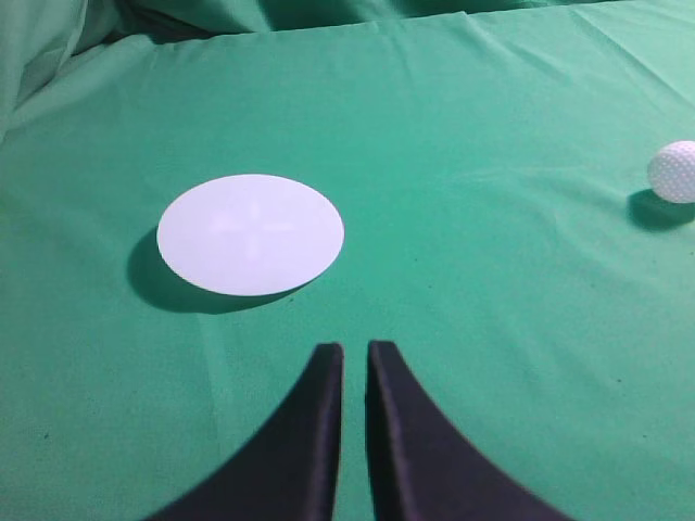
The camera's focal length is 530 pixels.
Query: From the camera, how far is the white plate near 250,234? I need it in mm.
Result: 348 mm.
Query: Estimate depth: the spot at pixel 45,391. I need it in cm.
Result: 27.0 cm.
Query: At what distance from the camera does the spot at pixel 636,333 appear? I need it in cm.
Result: 27.5 cm.
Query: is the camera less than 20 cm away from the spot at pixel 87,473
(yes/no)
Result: No.
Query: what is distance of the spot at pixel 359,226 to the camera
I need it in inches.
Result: 14.1 in.
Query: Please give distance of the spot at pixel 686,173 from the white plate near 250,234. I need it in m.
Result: 0.275 m.
